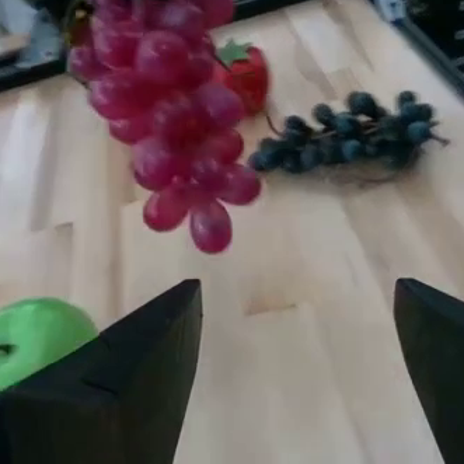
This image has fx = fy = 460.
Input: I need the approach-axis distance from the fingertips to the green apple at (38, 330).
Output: 11.6cm
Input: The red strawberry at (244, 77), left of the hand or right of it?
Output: left
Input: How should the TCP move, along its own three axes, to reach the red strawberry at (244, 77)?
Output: 2.4cm left; 3.2cm up; 33.3cm forward
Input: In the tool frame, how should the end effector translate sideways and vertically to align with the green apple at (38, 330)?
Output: 13.2cm left; 8.9cm down
